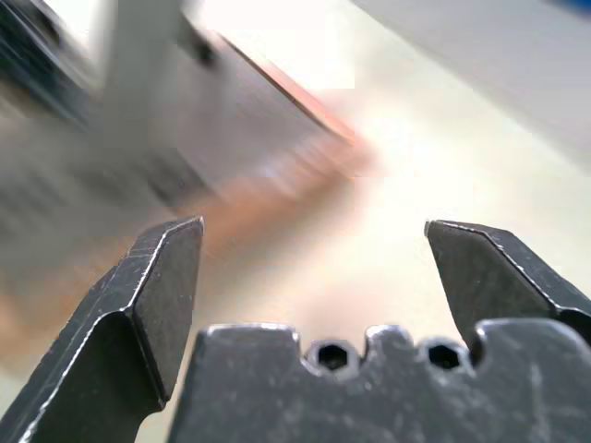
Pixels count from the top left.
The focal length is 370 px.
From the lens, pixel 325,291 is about 0.16 meters away.
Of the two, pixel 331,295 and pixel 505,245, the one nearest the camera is pixel 505,245.
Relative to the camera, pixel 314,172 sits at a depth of 0.19 meters.
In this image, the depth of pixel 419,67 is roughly 0.24 meters.
